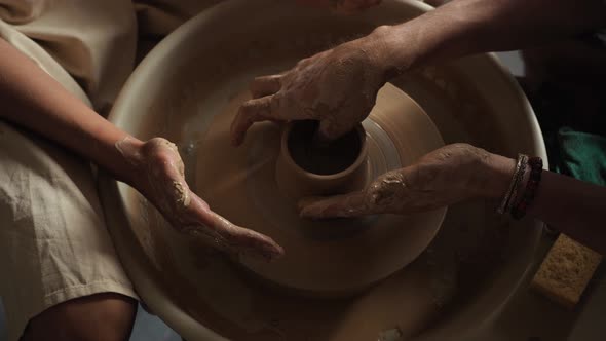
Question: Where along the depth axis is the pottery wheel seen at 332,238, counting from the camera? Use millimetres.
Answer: 815 millimetres

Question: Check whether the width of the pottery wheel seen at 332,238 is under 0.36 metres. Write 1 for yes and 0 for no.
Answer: 1

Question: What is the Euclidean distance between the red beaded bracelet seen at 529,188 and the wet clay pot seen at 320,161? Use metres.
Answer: 0.206 metres

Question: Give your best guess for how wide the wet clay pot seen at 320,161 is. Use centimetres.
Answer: 8.8 centimetres

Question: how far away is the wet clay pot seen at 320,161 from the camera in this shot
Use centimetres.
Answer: 83.2 centimetres

